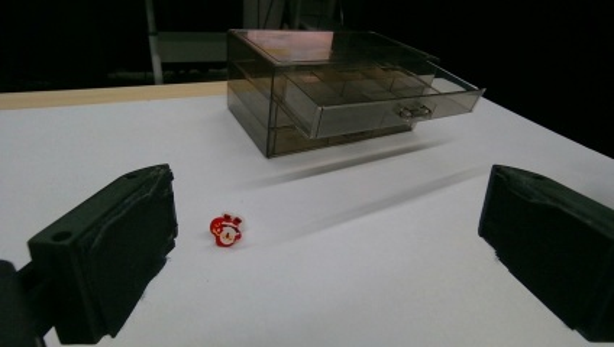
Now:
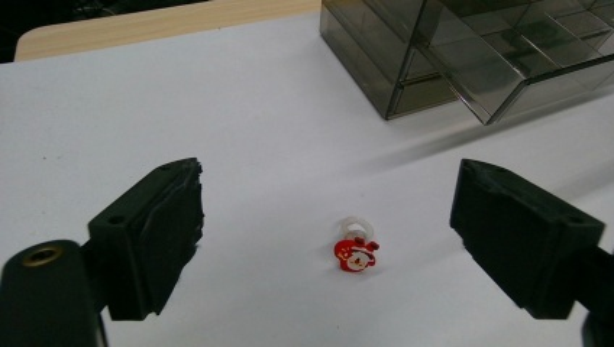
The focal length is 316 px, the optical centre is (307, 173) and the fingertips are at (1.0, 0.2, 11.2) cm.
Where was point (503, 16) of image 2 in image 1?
[330, 86]
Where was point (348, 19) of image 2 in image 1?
[245, 96]
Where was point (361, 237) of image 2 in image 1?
[229, 214]
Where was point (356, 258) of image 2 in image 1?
[226, 232]
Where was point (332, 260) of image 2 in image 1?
[211, 240]
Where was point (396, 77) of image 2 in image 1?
[267, 124]
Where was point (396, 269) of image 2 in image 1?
[261, 245]
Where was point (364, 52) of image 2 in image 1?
[253, 115]
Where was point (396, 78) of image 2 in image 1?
[267, 125]
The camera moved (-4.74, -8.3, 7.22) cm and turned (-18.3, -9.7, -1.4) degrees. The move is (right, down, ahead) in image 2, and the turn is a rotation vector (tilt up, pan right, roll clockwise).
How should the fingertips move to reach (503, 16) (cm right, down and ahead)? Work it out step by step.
Same point in image 1: (330, 86)
Lens distortion: small
Corrected for the turn = (330, 86) rotated by (18.3, 9.7, 1.4) degrees = (398, -41)
Shift in x = 398 - 503 = -105 px
Pixels from centre = 398 - 307 = 91 px
Depth = (focal length · move right - pixels from centre · move ahead) / shift = (316 · (-4.74) - 91 · 7.22) / (-105) = (-1497.84 - 657.02) / (-105) = -2154.86 / (-105) = 20.5 cm
Right of the camera ≈ 12.9 cm
Down from the camera ≈ -10.3 cm
From the fingertips = (right, down, depth) - fingertips = (12.9, -10.3, 20.5) - (1.0, 0.2, 11.2) = (11.9, -10.5, 9.3) cm
If I closed now, would that point be between the fingertips? no
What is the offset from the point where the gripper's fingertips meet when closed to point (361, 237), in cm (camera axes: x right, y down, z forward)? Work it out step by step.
Same point in image 1: (229, 214)
Lens distortion: small
Corrected for the turn = (229, 214) rotated by (18.3, 9.7, 1.4) degrees = (284, 111)
Shift in y = 111 - 237 = -126 px
Pixels from centre = 111 - 173 = -62 px
Depth = (focal length · move down - pixels from centre · move ahead) / shift = (316 · (-8.3) - (-62) · 7.22) / (-126) = (-2622.8 - (-447.64)) / (-126) = -2175.16 / (-126) = 17.3 cm
Right of the camera = (x - centre x) · depth / focal length = (361 - 307) · 17.3 / 316 = 3.0 cm
Down from the camera = (y - centre y) · depth / focal length = (237 - 173) · 17.3 / 316 = 3.5 cm
From the fingertips = (right, down, depth) - fingertips = (3.0, 3.5, 17.3) - (1.0, 0.2, 11.2) = (2.0, 3.3, 6.1) cm
If I closed now, would that point be between the fingertips? no
